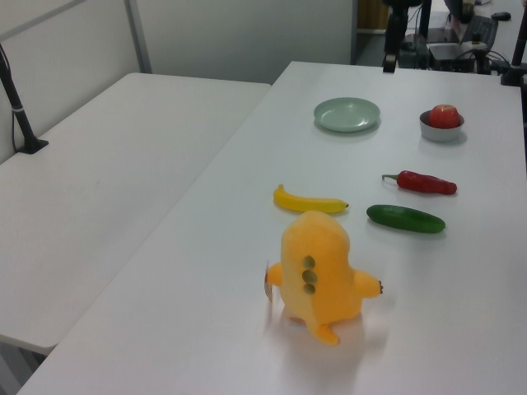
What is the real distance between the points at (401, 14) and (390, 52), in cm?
6.7
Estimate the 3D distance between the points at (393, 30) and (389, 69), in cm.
7.6
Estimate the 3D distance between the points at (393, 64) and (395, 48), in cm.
4.4
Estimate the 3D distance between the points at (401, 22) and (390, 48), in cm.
4.7
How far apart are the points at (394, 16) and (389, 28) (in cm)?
3.7
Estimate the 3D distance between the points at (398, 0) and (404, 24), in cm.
4.8
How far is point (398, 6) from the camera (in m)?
0.90
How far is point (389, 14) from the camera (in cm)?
94.9
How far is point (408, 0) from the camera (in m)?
0.89
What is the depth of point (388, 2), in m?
0.90
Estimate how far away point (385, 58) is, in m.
0.94
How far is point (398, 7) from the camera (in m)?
0.90
